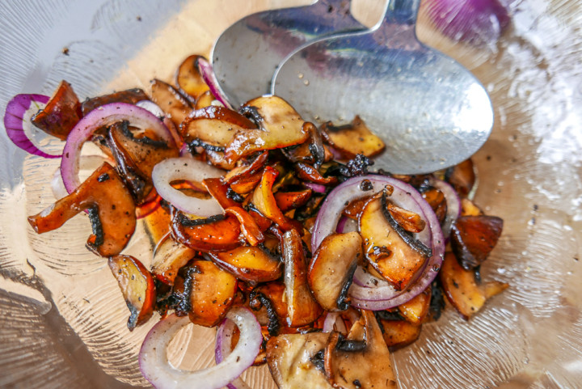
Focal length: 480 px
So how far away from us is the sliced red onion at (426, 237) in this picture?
roughly 169 mm
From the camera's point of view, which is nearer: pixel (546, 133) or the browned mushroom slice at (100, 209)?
the browned mushroom slice at (100, 209)
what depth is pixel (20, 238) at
roughly 170 mm
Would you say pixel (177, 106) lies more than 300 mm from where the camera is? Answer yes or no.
no
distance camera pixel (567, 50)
roughly 196 mm
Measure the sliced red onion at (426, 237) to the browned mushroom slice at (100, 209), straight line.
roughly 113 mm
